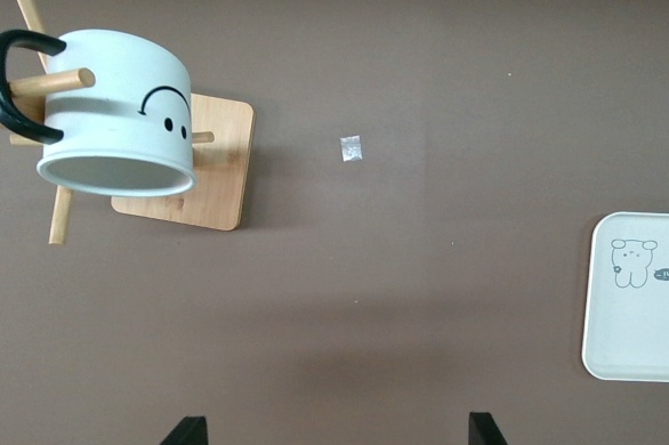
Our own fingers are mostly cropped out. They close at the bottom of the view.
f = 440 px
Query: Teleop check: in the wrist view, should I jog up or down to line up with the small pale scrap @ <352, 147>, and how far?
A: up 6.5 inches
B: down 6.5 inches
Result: A
